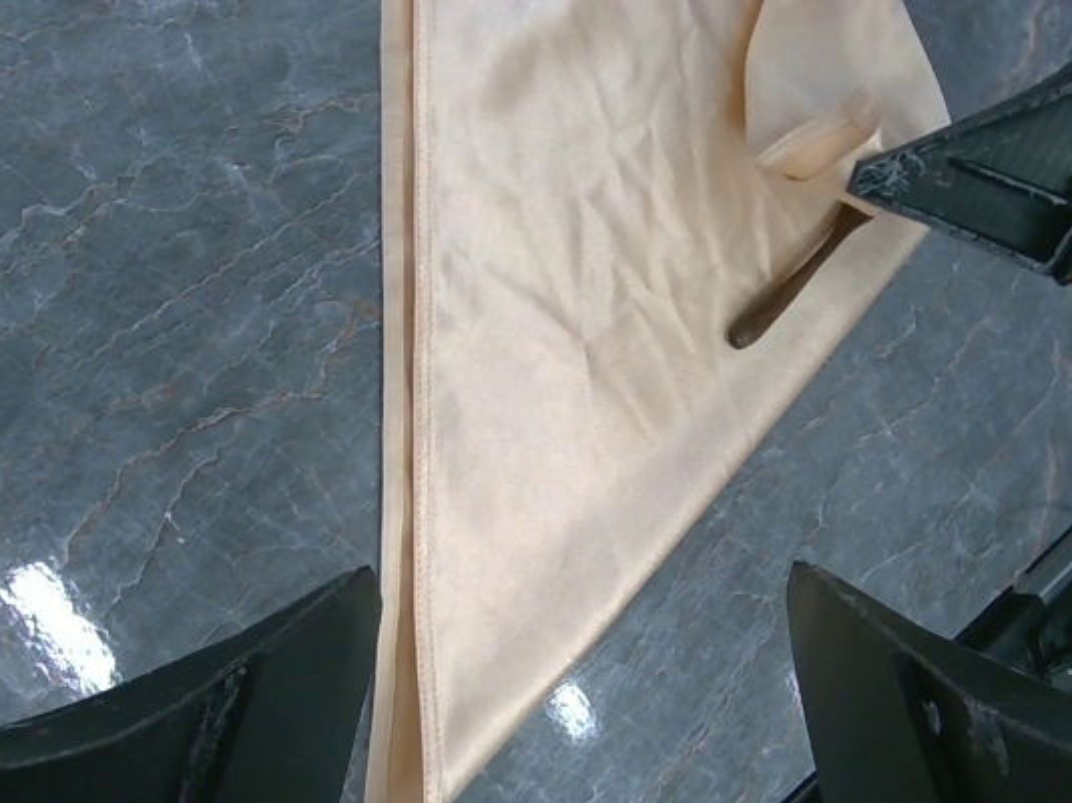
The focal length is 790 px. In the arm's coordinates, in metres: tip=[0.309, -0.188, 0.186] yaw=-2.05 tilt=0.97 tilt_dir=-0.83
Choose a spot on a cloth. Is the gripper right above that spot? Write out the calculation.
Cloth: pixel (611, 169)
Where the gripper would land: (382, 536)
Offset right in the image ≈ 0.099 m
Offset up in the image ≈ 0.161 m
Image right, in the arm's axes = (cos(yaw), sin(yaw)) = (cos(-2.05), sin(-2.05)) = (-0.461, -0.887)
Image up, in the arm's axes = (-sin(yaw), cos(yaw)) = (0.887, -0.461)
Move = offset right × image right + offset up × image up = 0.099 × (-0.461, -0.887) + 0.161 × (0.887, -0.461) = (0.097, -0.162) m
Target = tip + move = (0.309, -0.188) + (0.097, -0.162) = (0.406, -0.350) m
Length of the move = √(0.097² + (-0.162)²) = 0.189 m
Lined up (within 0.02 m)? 0.189 ≥ 0.02, so no
